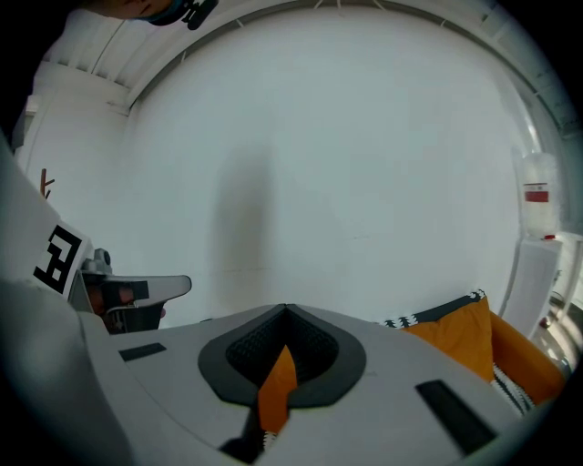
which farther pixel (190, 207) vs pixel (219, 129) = pixel (190, 207)
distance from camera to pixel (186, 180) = 53.1 centimeters
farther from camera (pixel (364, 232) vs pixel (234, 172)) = pixel (234, 172)
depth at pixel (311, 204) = 42.7 centimeters
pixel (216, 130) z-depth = 46.8 centimeters
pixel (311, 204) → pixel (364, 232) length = 19.2 centimeters
